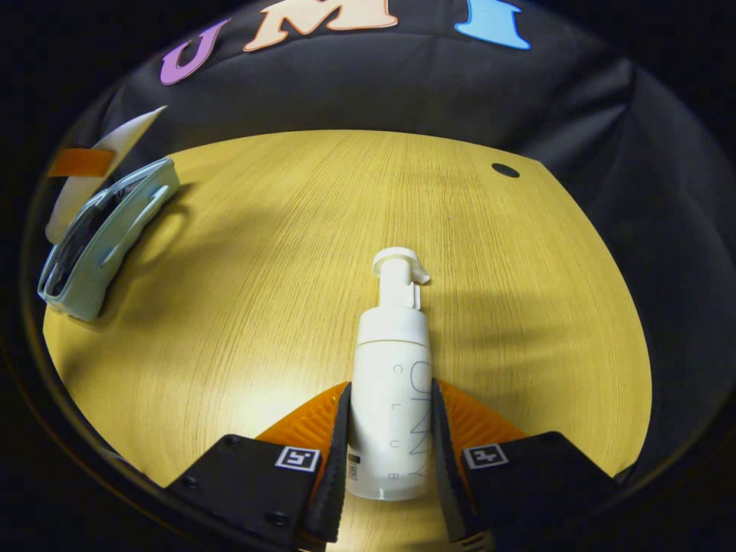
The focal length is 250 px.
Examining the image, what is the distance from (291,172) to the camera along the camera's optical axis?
351 mm

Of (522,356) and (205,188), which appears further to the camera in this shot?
(205,188)

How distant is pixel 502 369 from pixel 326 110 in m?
0.680

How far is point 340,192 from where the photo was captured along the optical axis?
305mm

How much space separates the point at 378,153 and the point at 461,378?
422mm

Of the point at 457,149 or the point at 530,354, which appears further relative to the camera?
the point at 457,149

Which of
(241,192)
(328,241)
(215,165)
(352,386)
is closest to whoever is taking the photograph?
(352,386)

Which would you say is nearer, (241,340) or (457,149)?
(241,340)

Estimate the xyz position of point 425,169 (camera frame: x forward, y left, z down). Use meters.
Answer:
(0.359, -0.090, -0.201)

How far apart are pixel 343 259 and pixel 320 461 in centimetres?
19.3

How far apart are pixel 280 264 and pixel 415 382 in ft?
0.571

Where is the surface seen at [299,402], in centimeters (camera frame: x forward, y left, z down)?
(14.6, 5.1, 10.0)

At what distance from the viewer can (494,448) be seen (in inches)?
2.27

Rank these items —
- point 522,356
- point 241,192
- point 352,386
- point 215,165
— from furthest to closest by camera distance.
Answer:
point 215,165, point 241,192, point 522,356, point 352,386

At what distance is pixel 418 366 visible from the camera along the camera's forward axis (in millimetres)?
122

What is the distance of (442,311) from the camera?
194mm

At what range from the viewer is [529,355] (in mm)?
162

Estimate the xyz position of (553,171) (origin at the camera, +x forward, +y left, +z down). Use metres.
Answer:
(0.503, -0.543, -0.367)

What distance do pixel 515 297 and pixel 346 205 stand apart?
0.223 m

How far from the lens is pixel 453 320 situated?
0.615 ft

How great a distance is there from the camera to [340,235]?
0.251m

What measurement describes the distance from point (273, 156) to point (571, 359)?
58.0cm

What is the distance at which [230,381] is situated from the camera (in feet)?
0.500
